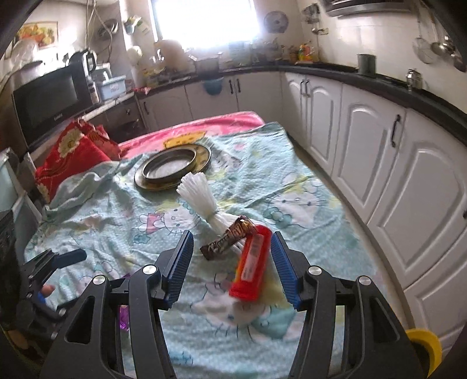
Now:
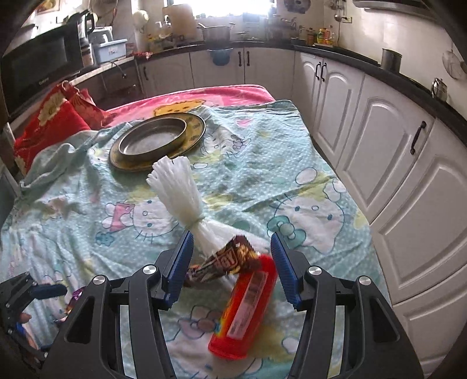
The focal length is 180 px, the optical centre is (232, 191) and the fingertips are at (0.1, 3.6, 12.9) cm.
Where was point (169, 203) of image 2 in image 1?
[194, 204]
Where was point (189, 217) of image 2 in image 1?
[209, 211]
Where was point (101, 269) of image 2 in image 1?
[141, 259]
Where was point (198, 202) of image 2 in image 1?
[214, 201]
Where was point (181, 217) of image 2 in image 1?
[204, 212]
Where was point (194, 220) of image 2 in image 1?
[212, 213]
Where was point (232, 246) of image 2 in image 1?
[238, 222]
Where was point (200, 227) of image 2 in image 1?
[216, 217]
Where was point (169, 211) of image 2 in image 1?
[193, 212]
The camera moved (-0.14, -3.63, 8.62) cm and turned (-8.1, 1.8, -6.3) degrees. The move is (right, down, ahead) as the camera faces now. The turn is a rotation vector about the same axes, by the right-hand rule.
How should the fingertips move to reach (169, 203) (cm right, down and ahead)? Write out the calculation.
In image 1: (194, 204)
Lens distortion: small
Corrected for the turn = (194, 204) rotated by (8.1, -1.8, 6.3) degrees = (188, 174)
Shift in y = 174 - 203 = -29 px
Pixels from centre = 174 - 191 = -17 px
Depth = (focal length · move down - pixels from centre · move ahead) / shift = (180 · (-3.63) - (-17) · 8.62) / (-29) = (-653.4 - (-146.54)) / (-29) = -506.86 / (-29) = 17.5 cm
Right of the camera ≈ -6.4 cm
Down from the camera ≈ 1.2 cm
Offset = (right, down, depth) - fingertips = (-6.4, 1.2, 17.5) - (0.1, 3.6, 12.9) = (-6.5, -2.4, 4.6) cm
Between the fingers? no
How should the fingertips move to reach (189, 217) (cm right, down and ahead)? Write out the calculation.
In image 1: (209, 211)
Lens distortion: small
Corrected for the turn = (209, 211) rotated by (8.1, -1.8, 6.3) degrees = (203, 183)
Shift in y = 183 - 217 = -34 px
Pixels from centre = 183 - 191 = -8 px
Depth = (focal length · move down - pixels from centre · move ahead) / shift = (180 · (-3.63) - (-8) · 8.62) / (-34) = (-653.4 - (-68.96)) / (-34) = -584.44 / (-34) = 17.2 cm
Right of the camera = (x - centre x) · depth / focal length = (189 - 232) · 17.2 / 180 = -4.1 cm
Down from the camera = (y - centre y) · depth / focal length = (217 - 191) · 17.2 / 180 = 2.5 cm
Offset = (right, down, depth) - fingertips = (-4.1, 2.5, 17.2) - (0.1, 3.6, 12.9) = (-4.2, -1.1, 4.3) cm
Between the fingers? no
